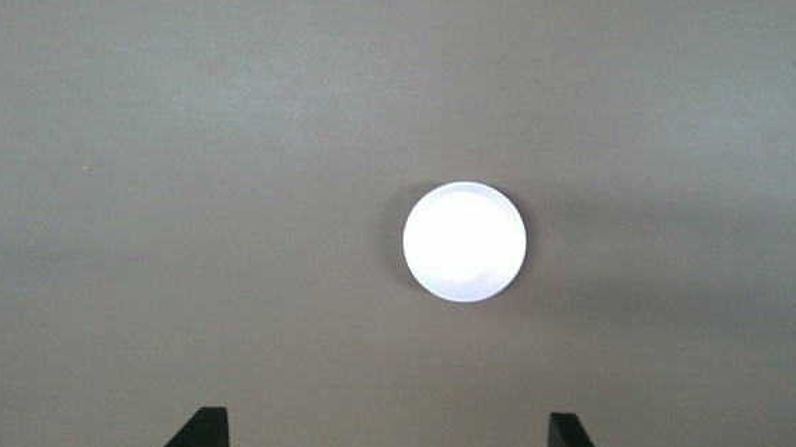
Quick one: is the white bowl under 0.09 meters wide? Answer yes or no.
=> no
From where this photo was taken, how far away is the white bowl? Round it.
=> ~0.57 meters
